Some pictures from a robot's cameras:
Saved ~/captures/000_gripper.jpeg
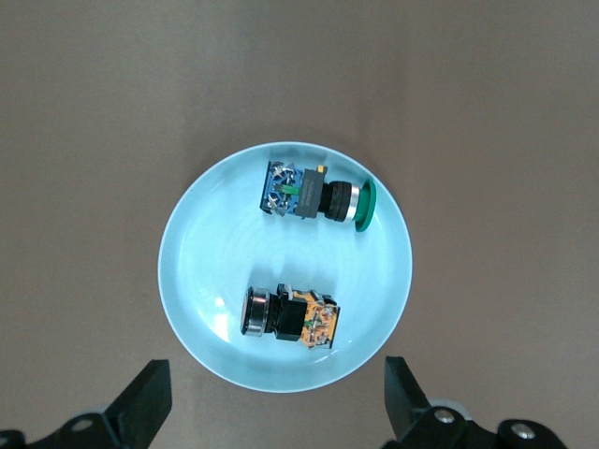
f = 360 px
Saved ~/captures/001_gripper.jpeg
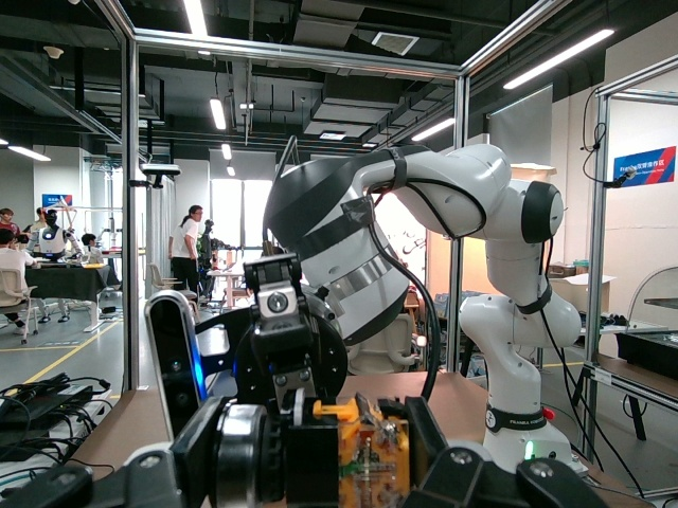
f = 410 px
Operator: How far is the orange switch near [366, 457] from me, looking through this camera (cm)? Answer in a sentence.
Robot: The orange switch near [366, 457] lies at roughly 13.0 centimeters from the camera.
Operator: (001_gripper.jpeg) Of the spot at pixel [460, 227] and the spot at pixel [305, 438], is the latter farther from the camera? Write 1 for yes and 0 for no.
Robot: 0
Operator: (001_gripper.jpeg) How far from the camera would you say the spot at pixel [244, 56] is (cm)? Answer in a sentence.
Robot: The spot at pixel [244, 56] is at a depth of 152.3 centimeters.
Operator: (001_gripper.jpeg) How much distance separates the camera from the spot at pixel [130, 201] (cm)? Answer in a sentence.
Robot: The camera is separated from the spot at pixel [130, 201] by 136.4 centimeters.
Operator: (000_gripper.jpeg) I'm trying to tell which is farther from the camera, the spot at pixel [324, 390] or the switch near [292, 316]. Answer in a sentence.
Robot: Of the spot at pixel [324, 390] and the switch near [292, 316], the camera is farther from the spot at pixel [324, 390].
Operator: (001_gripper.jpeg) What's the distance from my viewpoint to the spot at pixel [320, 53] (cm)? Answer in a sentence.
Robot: Along the camera's viewing axis, the spot at pixel [320, 53] is 155.7 centimeters out.
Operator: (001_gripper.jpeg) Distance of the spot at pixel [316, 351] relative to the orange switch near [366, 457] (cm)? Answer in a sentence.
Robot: Taking depth into account, the orange switch near [366, 457] and the spot at pixel [316, 351] are 14.5 centimeters apart.
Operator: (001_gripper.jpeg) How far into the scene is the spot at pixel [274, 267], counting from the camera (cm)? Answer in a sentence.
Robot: The camera sees the spot at pixel [274, 267] at a depth of 25.9 centimeters.
